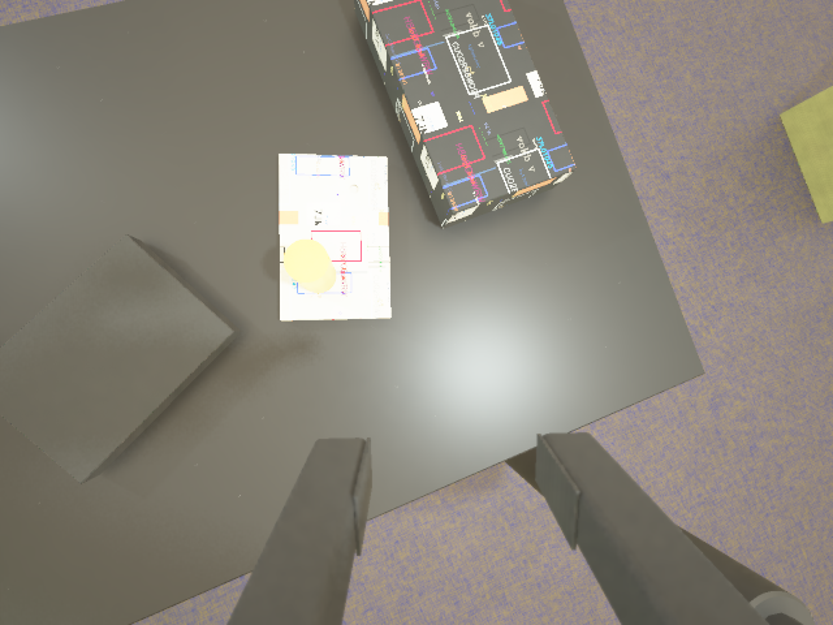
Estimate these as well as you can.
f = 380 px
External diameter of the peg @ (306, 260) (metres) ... 0.03 metres
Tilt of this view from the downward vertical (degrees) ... 8°
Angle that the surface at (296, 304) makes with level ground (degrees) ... 0°
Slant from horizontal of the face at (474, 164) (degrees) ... 0°
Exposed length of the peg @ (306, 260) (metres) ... 0.06 metres
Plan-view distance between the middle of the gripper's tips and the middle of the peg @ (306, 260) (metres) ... 0.11 metres
